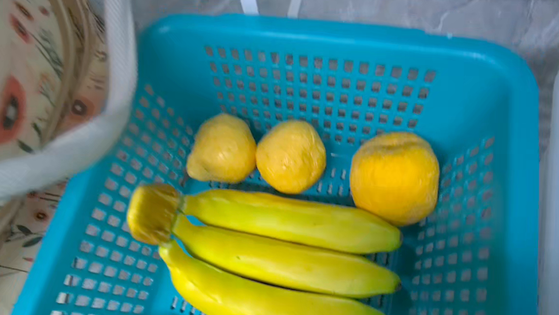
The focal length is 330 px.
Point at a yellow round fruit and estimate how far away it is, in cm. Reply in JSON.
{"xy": [396, 171], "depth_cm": 21.9}
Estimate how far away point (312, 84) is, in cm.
25.0
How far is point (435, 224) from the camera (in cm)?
23.4
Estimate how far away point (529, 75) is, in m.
0.186
